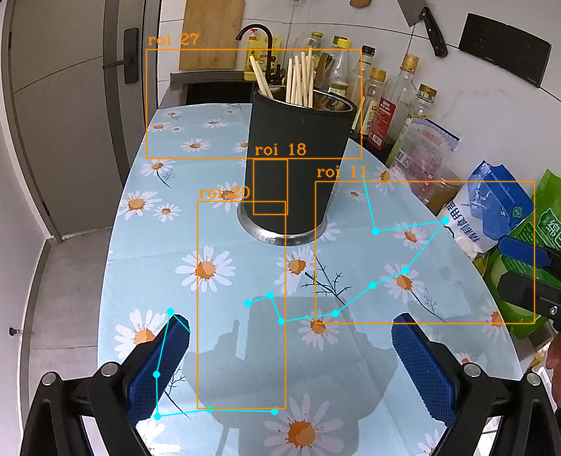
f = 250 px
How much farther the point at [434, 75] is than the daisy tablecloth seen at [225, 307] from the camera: 13.5 cm.
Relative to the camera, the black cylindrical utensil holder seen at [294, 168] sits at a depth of 24.0 cm.
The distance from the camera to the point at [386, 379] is 18.9 cm.
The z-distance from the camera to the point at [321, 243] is 31.1 cm.
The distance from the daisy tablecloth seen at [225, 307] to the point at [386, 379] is 16.9 cm.
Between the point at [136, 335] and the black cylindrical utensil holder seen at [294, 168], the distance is 21.8 cm.
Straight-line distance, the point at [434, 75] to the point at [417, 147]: 18.5 cm.
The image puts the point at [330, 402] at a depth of 17.2 cm.
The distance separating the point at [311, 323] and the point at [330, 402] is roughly 8.0 cm.
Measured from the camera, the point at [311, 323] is 22.9 cm away.
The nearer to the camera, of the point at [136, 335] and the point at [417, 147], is the point at [136, 335].
